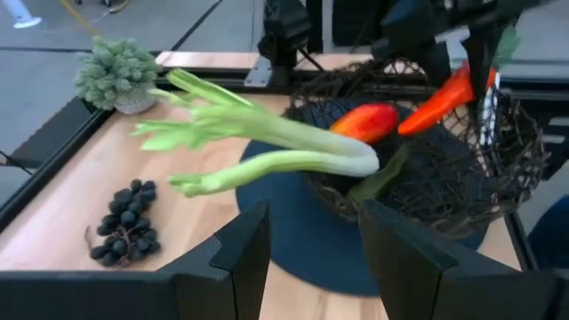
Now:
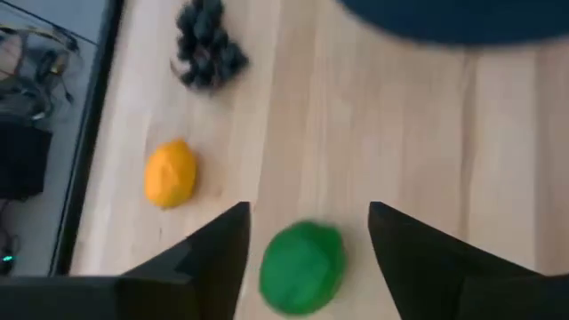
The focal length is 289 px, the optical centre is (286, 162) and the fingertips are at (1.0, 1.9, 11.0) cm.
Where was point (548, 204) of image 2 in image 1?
out of view
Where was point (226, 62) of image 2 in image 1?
[139, 248]
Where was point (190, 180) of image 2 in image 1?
out of view
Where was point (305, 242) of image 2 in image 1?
out of view
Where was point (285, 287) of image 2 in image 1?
out of view
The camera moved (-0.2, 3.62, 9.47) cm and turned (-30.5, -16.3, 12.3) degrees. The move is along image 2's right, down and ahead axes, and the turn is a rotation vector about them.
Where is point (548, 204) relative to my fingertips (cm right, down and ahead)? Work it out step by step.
Match in image 1: out of view, so can't triangulate
Depth by eye: about 20.6 cm
Right of the camera: about 18.9 cm
Down from the camera: about 3.0 cm
From the fingertips = (right, down, depth) - fingertips = (18.9, 3.0, 20.6) - (1.0, 1.9, 11.0) = (17.9, 1.1, 9.6) cm
Would closing now pinch that exact spot? no
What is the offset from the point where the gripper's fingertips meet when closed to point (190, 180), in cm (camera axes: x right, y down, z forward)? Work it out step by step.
Match in image 1: out of view, so can't triangulate
Depth by eye: about 32.3 cm
Right of the camera = (x - centre x) * depth / focal length = (190 - 286) * 32.3 / 289 = -10.7 cm
Down from the camera = (y - centre y) * depth / focal length = (180 - 162) * 32.3 / 289 = 2.0 cm
From the fingertips = (right, down, depth) - fingertips = (-10.7, 2.0, 32.3) - (1.0, 1.9, 11.0) = (-11.7, 0.1, 21.3) cm
Would closing now pinch that exact spot? no
